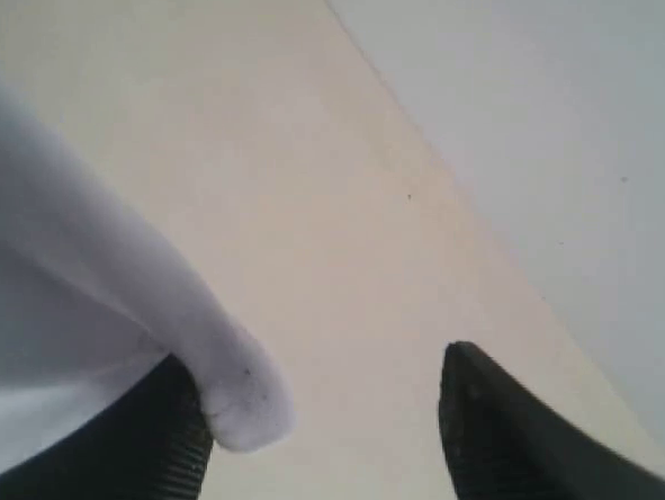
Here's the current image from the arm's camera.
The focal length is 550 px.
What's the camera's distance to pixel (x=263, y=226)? 23.1 centimeters
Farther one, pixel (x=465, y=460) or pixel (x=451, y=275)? pixel (x=451, y=275)
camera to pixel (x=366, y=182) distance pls 27.7 centimeters
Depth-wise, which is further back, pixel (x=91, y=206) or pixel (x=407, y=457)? pixel (x=407, y=457)
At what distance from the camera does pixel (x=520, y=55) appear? 24.2 centimeters
